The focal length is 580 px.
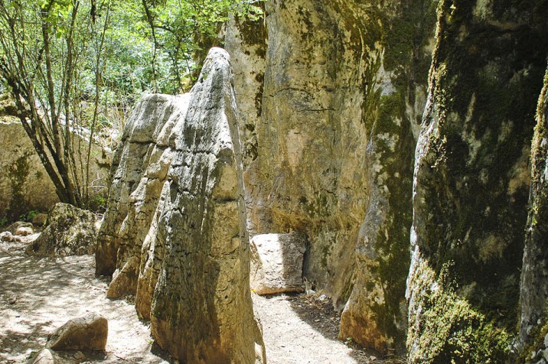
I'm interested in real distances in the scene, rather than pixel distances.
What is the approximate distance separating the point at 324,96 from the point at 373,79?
1.24 meters

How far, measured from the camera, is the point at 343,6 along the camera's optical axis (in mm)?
6215

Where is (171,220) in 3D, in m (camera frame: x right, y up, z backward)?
(-0.92, -0.34, -5.16)

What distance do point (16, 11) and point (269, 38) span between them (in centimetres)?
331

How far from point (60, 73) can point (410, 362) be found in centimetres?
1044

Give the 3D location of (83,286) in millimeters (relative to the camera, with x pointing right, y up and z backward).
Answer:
(-2398, -1318, -7174)

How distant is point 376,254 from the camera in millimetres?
5582

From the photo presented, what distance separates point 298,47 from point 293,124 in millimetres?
972

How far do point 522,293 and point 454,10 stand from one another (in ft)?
4.01

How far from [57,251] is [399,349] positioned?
5325mm

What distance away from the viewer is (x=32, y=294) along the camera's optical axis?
264 inches

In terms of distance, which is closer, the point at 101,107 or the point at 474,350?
the point at 474,350

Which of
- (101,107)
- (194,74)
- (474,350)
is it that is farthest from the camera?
(101,107)

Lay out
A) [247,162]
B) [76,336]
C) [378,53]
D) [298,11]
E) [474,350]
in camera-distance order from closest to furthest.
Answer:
[474,350]
[76,336]
[378,53]
[298,11]
[247,162]

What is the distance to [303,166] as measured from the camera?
7380 millimetres

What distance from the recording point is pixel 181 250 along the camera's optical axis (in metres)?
4.91

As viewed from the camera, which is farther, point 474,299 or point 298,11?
point 298,11

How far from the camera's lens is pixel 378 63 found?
595cm

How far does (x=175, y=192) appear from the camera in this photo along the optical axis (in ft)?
17.3

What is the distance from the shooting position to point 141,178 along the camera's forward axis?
755cm

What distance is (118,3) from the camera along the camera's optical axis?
24.1 feet

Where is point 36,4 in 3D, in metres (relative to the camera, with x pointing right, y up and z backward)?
(-2.70, 2.02, -6.27)

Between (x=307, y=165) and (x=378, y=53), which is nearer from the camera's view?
(x=378, y=53)
